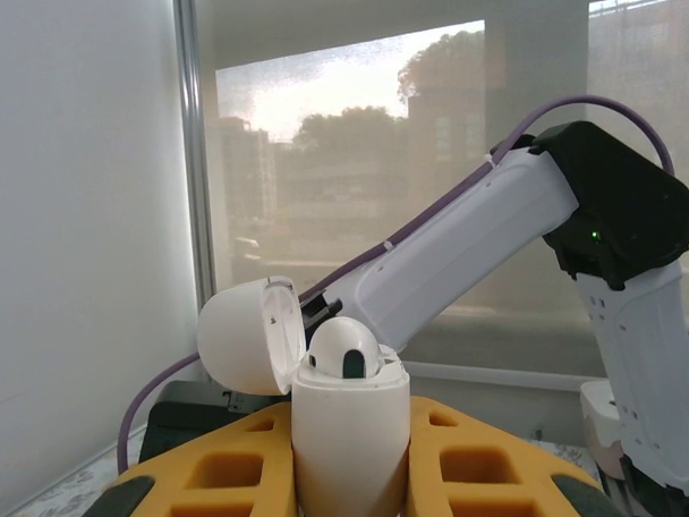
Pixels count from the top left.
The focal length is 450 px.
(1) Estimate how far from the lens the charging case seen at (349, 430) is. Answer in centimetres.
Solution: Somewhere near 6.7 centimetres.
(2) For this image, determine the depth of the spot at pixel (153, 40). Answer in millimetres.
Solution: Maybe 834 millimetres.
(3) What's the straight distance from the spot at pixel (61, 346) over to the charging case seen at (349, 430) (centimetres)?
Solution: About 77.2 centimetres, straight-line.
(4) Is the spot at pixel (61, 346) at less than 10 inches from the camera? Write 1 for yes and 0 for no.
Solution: 0
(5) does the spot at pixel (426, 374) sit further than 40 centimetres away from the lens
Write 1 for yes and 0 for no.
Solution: 1
